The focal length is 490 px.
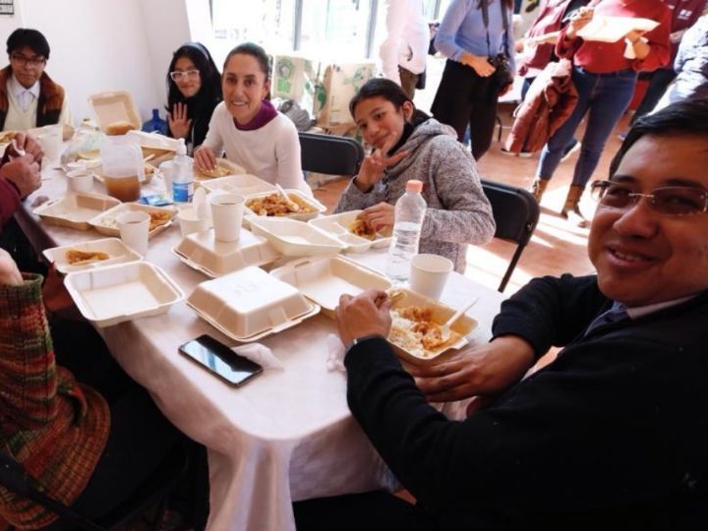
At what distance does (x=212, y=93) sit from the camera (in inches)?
117

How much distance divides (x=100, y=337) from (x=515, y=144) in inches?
124

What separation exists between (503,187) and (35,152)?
6.47ft

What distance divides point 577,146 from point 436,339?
6.02m

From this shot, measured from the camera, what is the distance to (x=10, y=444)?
94cm

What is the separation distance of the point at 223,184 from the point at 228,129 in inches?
25.3

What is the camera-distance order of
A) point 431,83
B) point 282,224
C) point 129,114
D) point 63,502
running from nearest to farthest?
1. point 63,502
2. point 282,224
3. point 129,114
4. point 431,83

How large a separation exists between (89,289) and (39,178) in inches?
36.8

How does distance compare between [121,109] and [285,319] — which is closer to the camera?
[285,319]

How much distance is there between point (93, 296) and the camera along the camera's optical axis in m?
1.20

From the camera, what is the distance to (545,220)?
13.6ft

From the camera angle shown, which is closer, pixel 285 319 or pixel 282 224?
pixel 285 319

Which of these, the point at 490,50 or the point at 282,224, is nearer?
the point at 282,224

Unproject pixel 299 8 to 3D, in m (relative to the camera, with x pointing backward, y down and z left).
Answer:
(-5.43, -2.84, 0.61)

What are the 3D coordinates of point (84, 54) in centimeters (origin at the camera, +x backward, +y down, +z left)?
(-430, -187, 240)

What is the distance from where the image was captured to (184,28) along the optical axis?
14.2 ft

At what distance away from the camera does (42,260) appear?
1918 mm

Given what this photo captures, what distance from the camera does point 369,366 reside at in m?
0.91

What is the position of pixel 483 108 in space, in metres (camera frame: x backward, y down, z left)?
(-3.64, -1.15, -0.95)

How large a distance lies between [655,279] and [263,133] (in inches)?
80.3

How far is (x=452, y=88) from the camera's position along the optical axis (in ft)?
11.5

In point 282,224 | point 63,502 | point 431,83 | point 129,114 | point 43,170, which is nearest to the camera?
point 63,502

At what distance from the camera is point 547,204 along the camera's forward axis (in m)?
4.54
